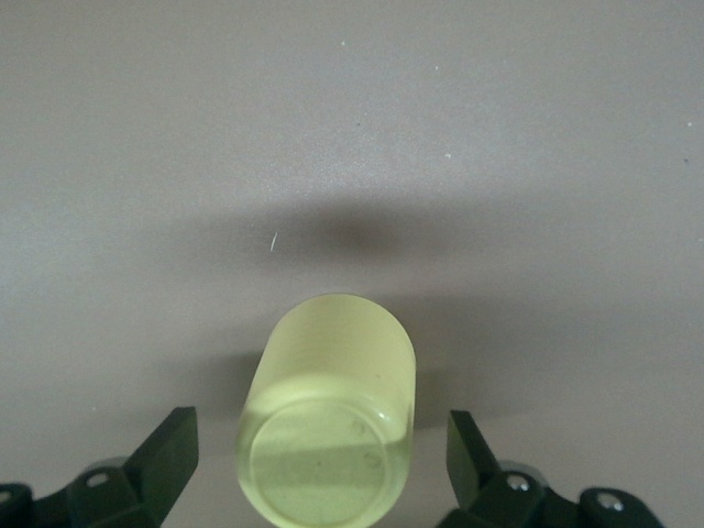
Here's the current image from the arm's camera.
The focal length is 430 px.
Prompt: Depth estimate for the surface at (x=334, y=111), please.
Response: The camera is 19.9 centimeters from the surface at (x=334, y=111).

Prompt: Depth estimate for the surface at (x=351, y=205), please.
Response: The camera is 20.5 centimeters from the surface at (x=351, y=205).

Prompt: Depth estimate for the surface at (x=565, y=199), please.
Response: The camera is 20.1 centimeters from the surface at (x=565, y=199).

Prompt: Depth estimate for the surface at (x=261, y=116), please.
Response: The camera is 20.1 centimeters from the surface at (x=261, y=116).

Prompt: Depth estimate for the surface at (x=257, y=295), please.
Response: The camera is 21.2 centimeters from the surface at (x=257, y=295).

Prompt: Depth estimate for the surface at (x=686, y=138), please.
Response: The camera is 19.6 centimeters from the surface at (x=686, y=138).

